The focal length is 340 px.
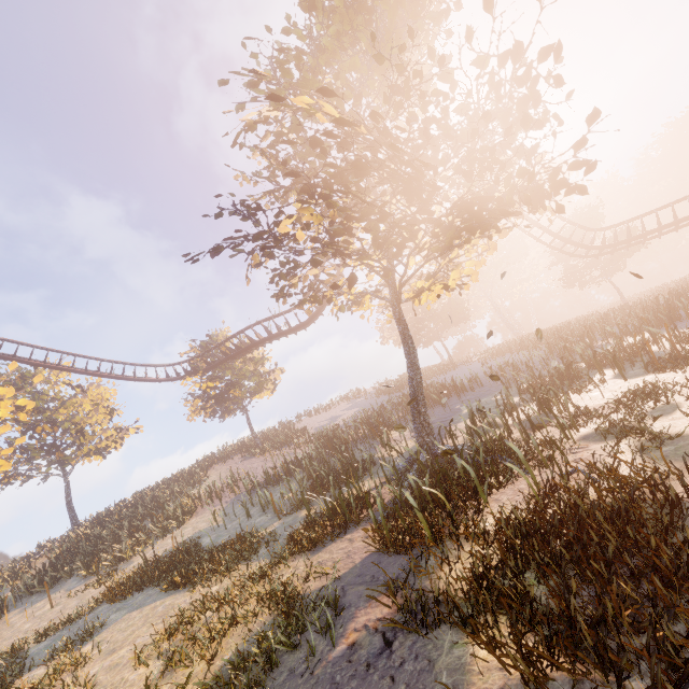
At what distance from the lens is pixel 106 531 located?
2281cm

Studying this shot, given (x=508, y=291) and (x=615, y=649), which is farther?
(x=508, y=291)

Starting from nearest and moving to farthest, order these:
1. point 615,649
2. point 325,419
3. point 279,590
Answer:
point 615,649
point 279,590
point 325,419

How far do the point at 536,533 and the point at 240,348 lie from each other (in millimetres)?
25779

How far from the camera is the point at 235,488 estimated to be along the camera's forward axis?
70.0 feet

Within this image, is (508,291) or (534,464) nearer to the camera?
(534,464)

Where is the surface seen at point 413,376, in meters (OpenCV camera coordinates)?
(2.33, 1.07, 11.57)

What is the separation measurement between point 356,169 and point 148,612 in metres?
12.4

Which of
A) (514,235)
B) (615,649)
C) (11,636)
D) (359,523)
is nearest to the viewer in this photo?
(615,649)

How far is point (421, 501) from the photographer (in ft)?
27.5

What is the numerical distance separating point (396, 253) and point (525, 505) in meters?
7.19

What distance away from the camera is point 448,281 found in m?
14.4

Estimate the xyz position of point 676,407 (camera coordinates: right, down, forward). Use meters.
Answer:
(7.59, 1.44, 7.87)

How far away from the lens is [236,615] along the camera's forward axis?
6527 mm

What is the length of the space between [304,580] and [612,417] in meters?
8.47

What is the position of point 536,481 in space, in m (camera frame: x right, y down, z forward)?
(3.72, 2.66, 6.67)

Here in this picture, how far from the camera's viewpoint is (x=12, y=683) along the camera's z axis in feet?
26.9

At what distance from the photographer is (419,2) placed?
10.6m

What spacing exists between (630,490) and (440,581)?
318 cm

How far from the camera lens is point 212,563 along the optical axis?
10859mm

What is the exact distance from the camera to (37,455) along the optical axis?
25.8 metres

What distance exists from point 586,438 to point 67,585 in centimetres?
2221

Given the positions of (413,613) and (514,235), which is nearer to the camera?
(413,613)
